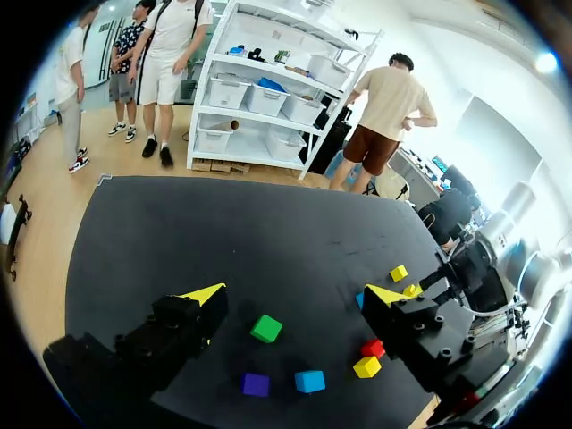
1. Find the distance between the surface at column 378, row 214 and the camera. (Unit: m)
0.606 m
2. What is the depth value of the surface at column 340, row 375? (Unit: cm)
21.8 cm
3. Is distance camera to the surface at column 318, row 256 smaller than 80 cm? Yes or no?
yes
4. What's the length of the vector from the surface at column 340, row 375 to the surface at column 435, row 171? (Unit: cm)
335.4 cm
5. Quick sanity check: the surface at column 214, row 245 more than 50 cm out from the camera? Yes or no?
no
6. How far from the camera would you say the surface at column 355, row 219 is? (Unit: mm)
519 mm
